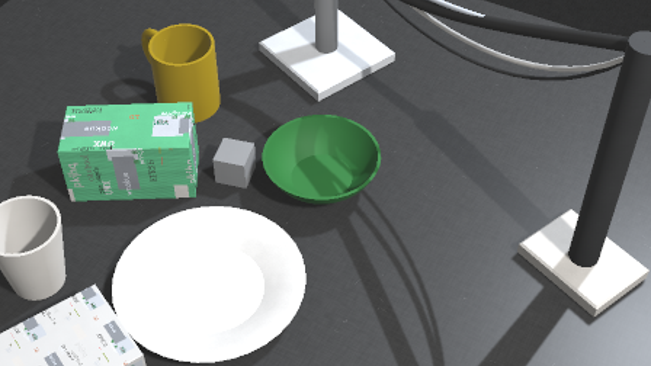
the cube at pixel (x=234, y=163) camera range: 0.942 m
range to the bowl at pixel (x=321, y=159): 0.984 m
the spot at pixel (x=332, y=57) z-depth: 1.073 m
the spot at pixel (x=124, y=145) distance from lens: 0.904 m
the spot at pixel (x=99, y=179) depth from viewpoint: 0.929 m
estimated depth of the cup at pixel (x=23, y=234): 0.877 m
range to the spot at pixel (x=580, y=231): 0.853 m
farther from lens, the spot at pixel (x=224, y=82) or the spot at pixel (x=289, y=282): The spot at pixel (x=224, y=82)
